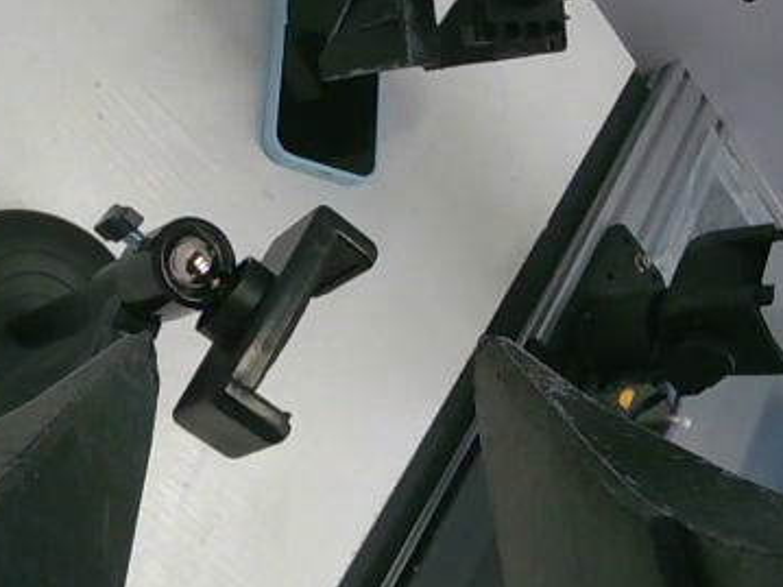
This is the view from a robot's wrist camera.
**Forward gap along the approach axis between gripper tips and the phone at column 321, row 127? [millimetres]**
290

